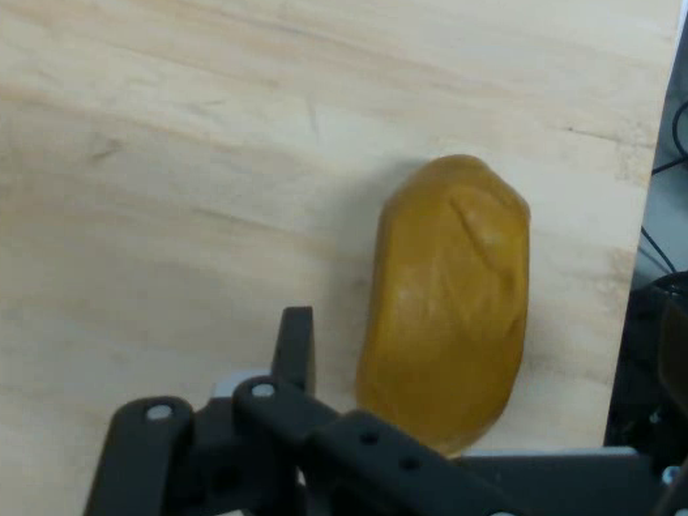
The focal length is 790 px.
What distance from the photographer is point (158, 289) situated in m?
0.268

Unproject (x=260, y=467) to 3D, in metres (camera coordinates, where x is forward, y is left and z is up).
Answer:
(0.134, 0.014, -0.035)

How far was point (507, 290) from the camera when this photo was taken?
224 millimetres

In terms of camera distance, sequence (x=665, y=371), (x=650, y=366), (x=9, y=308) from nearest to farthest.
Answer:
(x=665, y=371)
(x=9, y=308)
(x=650, y=366)

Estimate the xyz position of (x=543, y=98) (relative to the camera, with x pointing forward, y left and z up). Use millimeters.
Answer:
(293, -74, 60)

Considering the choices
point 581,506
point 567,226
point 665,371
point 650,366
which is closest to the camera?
point 581,506

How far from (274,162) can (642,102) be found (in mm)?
140

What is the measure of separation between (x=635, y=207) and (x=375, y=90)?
0.104 metres

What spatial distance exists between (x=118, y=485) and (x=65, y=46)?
21.0cm

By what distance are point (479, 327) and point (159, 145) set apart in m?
0.130

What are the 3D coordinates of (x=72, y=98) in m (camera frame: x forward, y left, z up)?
(0.276, 0.094, 0.055)

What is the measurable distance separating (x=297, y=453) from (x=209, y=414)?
23mm

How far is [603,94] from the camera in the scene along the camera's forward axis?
295 millimetres

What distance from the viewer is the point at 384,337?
0.727ft

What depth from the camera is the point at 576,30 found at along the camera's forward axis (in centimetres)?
29.9

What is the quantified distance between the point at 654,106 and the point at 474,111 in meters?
0.069

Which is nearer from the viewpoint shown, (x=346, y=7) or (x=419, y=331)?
(x=419, y=331)

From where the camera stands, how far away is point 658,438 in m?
0.705

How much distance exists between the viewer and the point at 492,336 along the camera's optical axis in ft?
0.726

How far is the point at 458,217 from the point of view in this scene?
227mm

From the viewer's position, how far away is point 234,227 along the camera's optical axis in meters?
0.273

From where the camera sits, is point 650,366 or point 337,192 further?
point 650,366

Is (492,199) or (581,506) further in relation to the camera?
(492,199)
